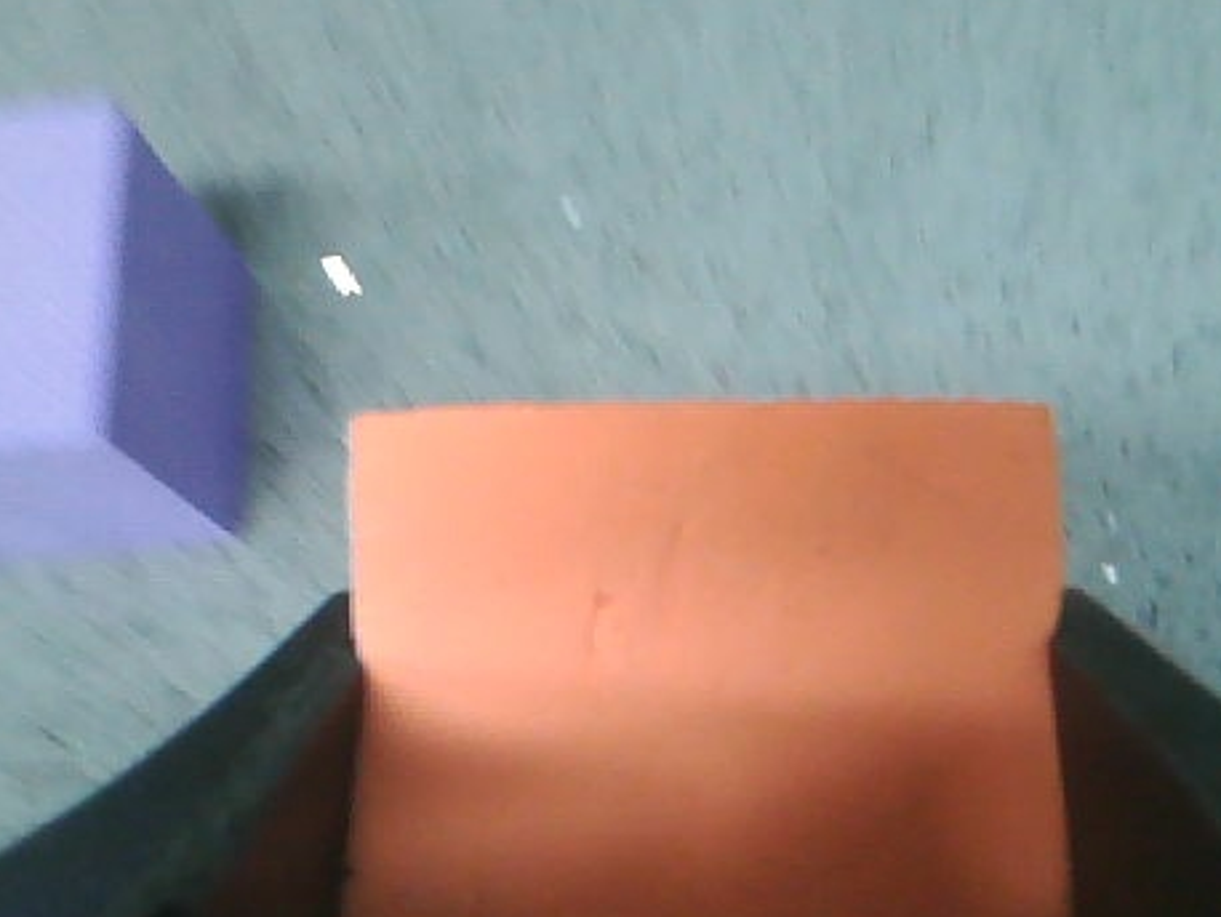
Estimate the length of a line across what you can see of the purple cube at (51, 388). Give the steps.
True size ≈ 8.7 cm
Opposite edges: (51, 102), (51, 555)
Apparent size = 555 − 102 = 453 px
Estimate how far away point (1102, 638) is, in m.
0.102
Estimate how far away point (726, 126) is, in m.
0.296
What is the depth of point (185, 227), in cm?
24.9
